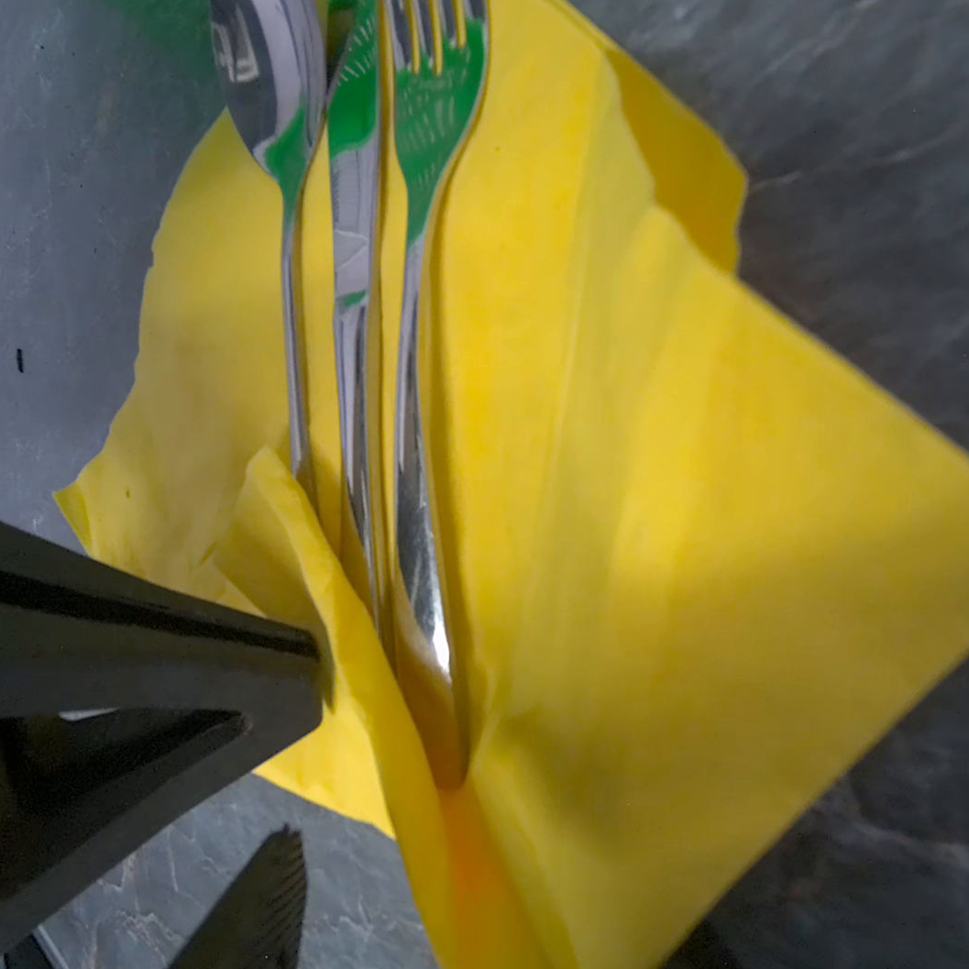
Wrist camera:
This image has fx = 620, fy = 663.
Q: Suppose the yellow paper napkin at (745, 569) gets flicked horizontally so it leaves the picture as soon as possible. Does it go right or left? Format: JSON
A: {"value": "right"}
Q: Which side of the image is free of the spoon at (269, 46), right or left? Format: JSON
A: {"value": "right"}
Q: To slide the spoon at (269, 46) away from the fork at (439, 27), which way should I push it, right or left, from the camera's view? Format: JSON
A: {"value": "left"}
